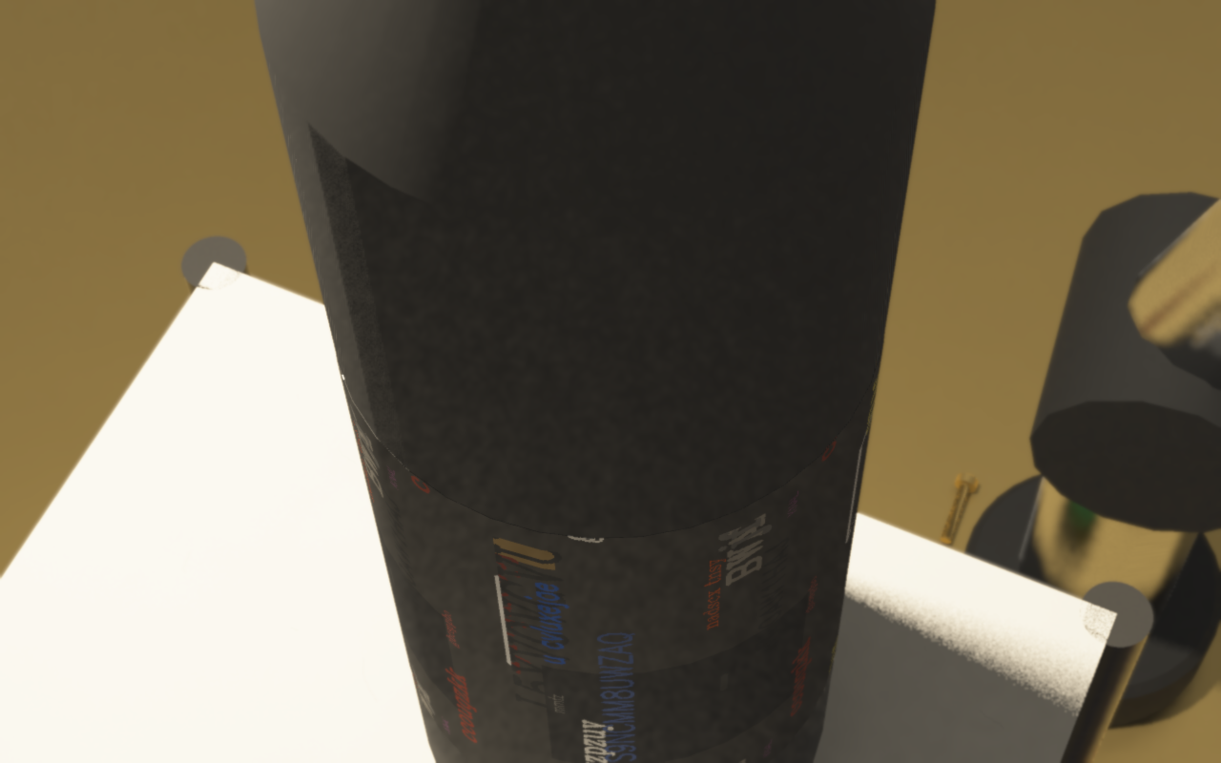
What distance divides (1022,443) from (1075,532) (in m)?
0.154

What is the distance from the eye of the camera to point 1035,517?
865mm

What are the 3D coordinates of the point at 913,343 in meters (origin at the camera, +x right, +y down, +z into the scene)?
(0.138, -0.017, 1.005)

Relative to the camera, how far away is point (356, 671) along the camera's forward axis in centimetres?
48.5

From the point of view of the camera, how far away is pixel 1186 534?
2.683 feet

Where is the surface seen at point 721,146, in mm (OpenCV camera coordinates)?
(13, -27, 257)

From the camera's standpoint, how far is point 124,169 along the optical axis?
106.7 centimetres

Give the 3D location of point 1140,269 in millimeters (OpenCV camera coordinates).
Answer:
(178, -38, 743)

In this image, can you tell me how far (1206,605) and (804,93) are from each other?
0.684m

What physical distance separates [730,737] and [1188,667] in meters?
0.526

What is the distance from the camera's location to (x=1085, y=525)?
81.7cm

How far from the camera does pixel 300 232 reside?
1045 millimetres

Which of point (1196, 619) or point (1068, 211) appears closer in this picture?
point (1196, 619)

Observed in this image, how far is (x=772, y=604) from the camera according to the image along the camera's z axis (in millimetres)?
365

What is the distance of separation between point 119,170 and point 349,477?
1.959 feet

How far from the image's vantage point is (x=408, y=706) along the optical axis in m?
0.480

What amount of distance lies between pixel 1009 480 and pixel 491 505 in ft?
2.202

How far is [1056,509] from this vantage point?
2.727ft

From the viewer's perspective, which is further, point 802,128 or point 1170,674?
point 1170,674

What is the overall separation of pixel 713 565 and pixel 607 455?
0.042 metres

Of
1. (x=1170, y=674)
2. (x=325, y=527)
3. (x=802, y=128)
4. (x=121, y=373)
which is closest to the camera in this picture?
(x=802, y=128)

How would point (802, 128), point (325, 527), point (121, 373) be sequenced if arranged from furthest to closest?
point (121, 373) > point (325, 527) > point (802, 128)

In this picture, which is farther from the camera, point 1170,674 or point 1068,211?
point 1068,211
